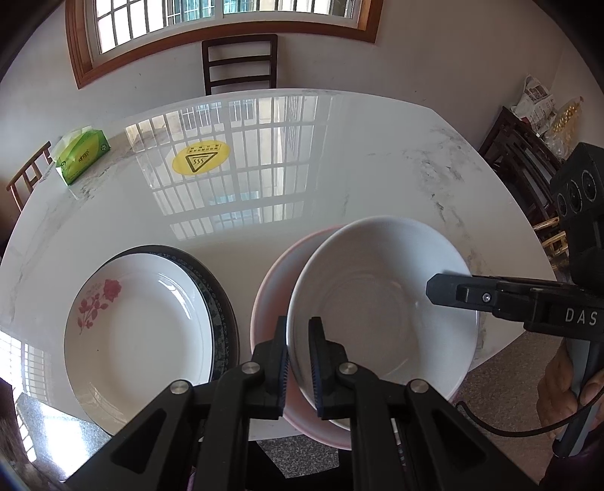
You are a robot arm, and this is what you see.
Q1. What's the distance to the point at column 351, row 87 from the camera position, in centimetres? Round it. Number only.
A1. 97

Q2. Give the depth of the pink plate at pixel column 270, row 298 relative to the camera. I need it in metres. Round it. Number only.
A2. 0.14

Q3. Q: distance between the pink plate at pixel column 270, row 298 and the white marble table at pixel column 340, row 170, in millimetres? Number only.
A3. 251

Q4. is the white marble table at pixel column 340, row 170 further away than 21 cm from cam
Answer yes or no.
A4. Yes.

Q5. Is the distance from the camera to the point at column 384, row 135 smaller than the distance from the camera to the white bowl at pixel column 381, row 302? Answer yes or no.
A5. No.

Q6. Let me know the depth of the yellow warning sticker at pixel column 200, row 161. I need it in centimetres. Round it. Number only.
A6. 31

